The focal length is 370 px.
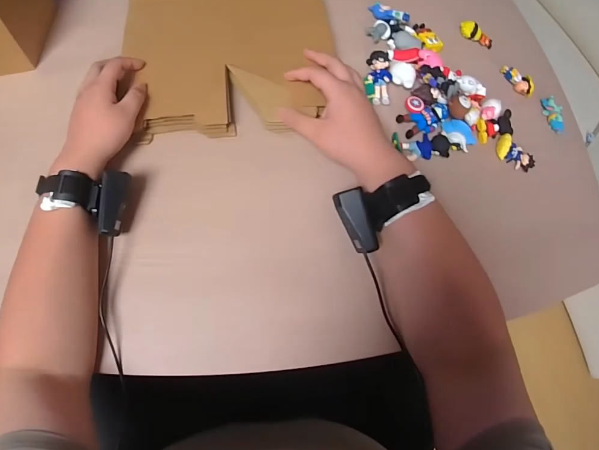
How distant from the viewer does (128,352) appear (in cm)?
36.2

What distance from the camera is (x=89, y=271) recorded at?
1.101 feet

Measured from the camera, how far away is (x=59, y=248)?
0.301 metres

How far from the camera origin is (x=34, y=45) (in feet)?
1.355

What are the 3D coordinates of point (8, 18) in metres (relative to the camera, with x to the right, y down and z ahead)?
(-0.395, -0.282, 0.331)

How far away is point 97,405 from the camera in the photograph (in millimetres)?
353

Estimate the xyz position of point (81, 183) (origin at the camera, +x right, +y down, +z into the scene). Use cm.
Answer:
(-22.9, -4.0, 34.1)

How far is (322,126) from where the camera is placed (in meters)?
0.403

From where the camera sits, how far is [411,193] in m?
0.377

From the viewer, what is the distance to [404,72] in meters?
0.477

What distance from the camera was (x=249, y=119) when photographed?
44.7 cm
